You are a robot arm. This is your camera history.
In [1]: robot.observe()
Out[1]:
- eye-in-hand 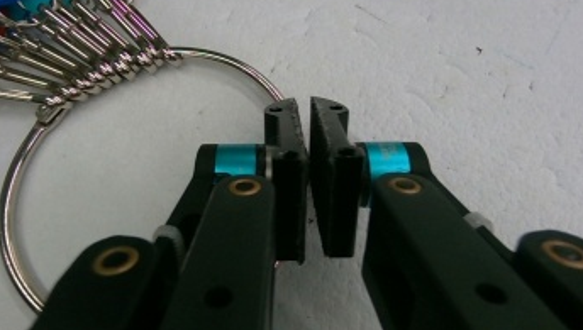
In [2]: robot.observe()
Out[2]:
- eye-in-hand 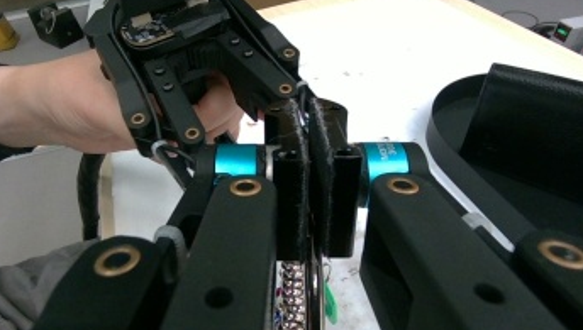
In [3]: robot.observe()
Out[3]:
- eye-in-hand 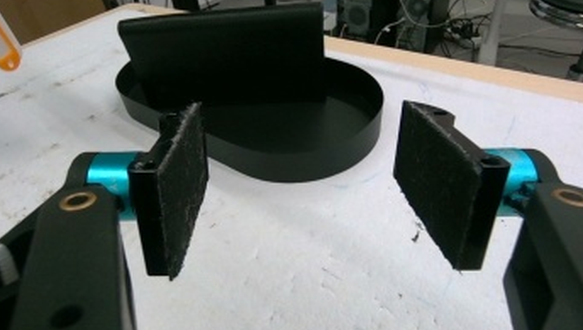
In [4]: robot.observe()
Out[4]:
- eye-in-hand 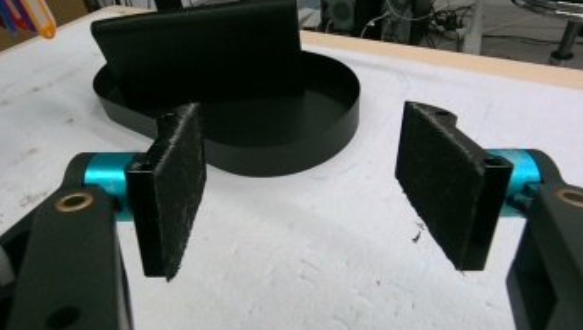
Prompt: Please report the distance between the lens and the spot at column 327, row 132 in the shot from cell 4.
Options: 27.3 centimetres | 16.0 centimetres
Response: 27.3 centimetres

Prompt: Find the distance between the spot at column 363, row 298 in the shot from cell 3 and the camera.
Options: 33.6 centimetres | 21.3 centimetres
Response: 21.3 centimetres

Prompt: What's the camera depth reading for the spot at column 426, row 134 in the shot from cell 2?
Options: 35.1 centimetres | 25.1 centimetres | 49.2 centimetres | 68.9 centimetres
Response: 35.1 centimetres

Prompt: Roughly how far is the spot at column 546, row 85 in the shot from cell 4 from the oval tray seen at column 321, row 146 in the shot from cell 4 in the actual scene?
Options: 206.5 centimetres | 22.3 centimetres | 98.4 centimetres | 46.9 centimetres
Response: 22.3 centimetres

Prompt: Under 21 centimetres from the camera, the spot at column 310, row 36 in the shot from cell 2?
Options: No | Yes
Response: No

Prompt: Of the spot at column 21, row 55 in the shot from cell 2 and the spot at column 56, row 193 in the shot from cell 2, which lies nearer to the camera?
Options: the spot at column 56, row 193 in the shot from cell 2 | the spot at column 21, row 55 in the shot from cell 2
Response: the spot at column 56, row 193 in the shot from cell 2

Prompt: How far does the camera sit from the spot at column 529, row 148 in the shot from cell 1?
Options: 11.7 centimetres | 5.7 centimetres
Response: 11.7 centimetres

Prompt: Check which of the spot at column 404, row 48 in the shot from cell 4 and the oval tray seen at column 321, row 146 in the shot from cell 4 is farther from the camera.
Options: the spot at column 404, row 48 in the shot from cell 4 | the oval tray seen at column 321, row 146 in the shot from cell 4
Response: the spot at column 404, row 48 in the shot from cell 4

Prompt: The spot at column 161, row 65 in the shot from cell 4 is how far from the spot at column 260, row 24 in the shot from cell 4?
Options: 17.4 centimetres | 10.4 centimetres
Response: 10.4 centimetres

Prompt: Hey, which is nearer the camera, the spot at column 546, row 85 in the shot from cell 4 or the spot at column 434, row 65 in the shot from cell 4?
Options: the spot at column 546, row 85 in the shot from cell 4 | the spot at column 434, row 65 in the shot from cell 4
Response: the spot at column 546, row 85 in the shot from cell 4

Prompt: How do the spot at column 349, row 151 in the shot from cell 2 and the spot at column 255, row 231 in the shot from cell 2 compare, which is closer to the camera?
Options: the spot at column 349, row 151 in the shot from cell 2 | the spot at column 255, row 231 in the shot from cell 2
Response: the spot at column 255, row 231 in the shot from cell 2

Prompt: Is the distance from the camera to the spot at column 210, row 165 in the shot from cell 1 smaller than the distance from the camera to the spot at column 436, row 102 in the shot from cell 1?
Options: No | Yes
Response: Yes

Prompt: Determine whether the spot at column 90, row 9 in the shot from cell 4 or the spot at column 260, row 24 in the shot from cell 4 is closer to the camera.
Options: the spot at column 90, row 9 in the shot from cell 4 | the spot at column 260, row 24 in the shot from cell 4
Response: the spot at column 260, row 24 in the shot from cell 4

